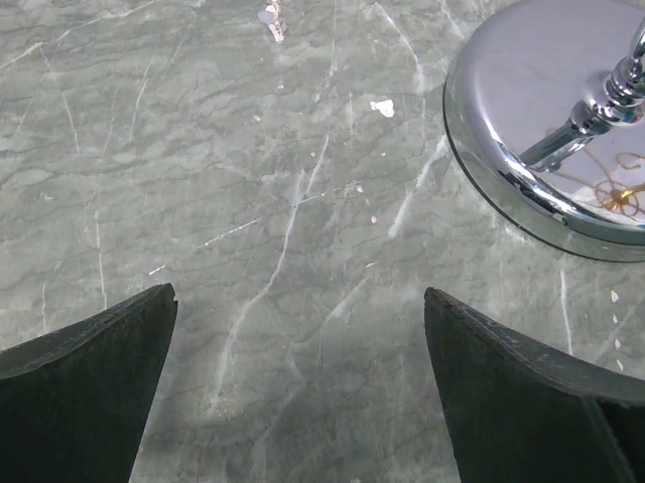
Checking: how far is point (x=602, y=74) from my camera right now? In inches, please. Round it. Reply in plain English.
It's roughly 8 inches from the lens.
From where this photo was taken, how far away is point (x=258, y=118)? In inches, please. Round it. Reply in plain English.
8 inches, roughly.
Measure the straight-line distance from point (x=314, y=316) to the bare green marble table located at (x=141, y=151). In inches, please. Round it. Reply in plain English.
Estimated: 4 inches.
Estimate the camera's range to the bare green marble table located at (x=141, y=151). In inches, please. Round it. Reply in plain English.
The camera is 8 inches from the bare green marble table located at (x=141, y=151).
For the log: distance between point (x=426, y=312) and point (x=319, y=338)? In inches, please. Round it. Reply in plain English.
approx 2 inches
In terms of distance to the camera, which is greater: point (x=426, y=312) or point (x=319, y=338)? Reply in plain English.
Looks like point (x=319, y=338).
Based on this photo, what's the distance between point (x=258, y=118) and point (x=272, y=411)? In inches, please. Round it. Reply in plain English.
Estimated: 5 inches.
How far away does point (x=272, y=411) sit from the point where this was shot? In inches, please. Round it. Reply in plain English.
I'd estimate 6 inches.
